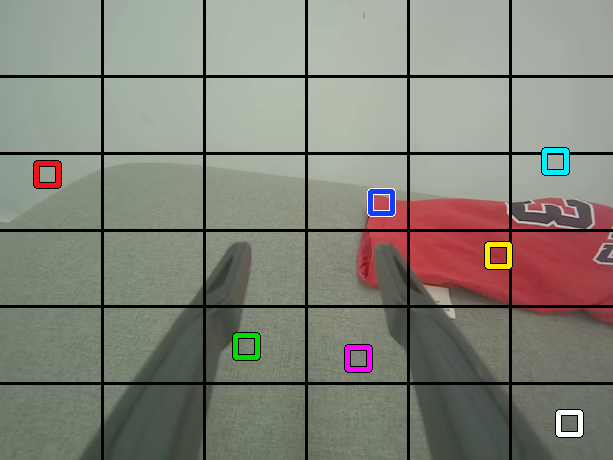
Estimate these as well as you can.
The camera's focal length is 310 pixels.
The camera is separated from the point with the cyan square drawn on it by 65.1 centimetres.
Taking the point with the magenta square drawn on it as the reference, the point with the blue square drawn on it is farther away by 14.8 centimetres.
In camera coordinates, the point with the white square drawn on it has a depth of 19.0 centimetres.
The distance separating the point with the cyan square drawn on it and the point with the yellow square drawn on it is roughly 53.2 centimetres.
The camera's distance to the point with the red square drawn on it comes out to 67.4 centimetres.
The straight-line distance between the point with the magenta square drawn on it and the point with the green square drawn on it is 7.8 centimetres.
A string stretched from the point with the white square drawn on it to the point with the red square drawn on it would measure 93.8 centimetres.
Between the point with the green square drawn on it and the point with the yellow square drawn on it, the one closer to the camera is the point with the green square drawn on it.
